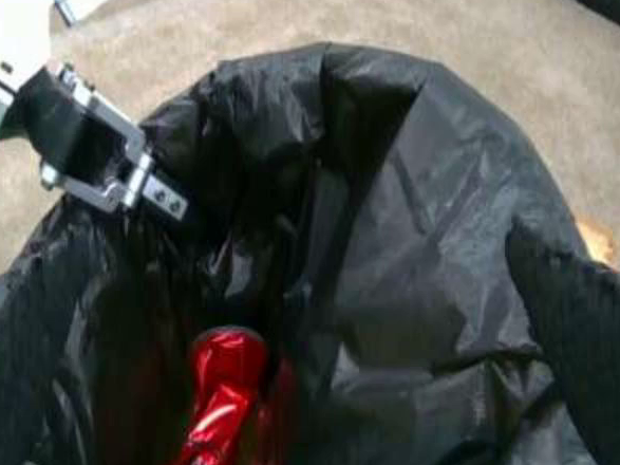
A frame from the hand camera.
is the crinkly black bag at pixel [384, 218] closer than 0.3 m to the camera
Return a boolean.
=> true
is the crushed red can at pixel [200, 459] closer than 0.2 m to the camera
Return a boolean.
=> false
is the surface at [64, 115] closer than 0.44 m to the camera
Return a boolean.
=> true
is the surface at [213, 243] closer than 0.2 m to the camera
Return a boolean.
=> false
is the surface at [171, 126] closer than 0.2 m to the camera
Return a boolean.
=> false
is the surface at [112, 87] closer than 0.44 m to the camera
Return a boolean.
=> false
